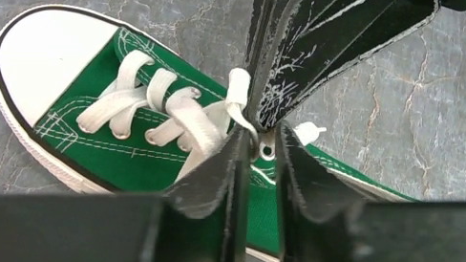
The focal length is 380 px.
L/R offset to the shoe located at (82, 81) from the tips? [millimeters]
94 mm left

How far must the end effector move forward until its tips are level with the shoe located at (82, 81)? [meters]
approx. 0.043 m

